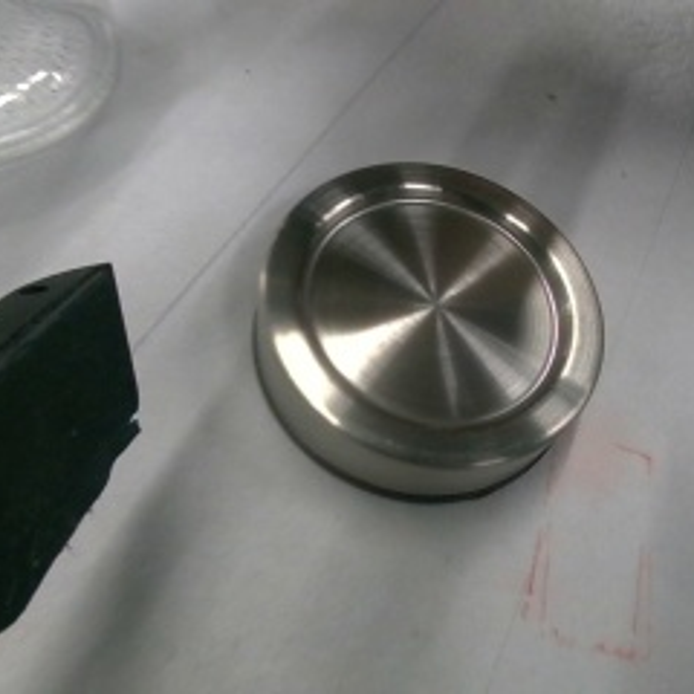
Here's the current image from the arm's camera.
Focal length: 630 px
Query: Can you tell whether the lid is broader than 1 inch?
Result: Yes
